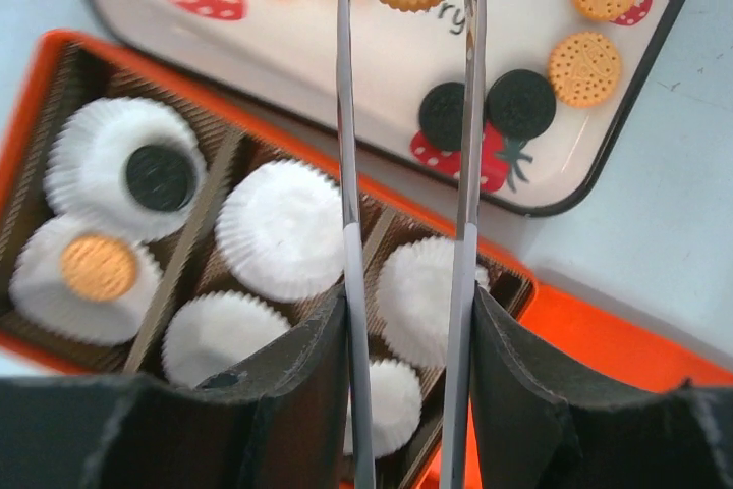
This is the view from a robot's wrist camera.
If the robot grabbed at the view's centre and missed the golden cookie at (x=584, y=70), on which side of the golden cookie at (x=584, y=70) did that attempt land, left or right?
A. right
B. left
B.
Suppose the picture is rotated 270 degrees counterclockwise. Is the black cookie at (x=521, y=97) then in the bottom or top half?
A. bottom
B. top
A.
Rotating the image by a full turn, which half holds the strawberry tray at (x=255, y=45), right or left?
A. right
B. left
B.
Which way should the wrist camera pan, left or right, to bring the black cookie at (x=521, y=97) to the middle of the image?
A. left
B. right
B.
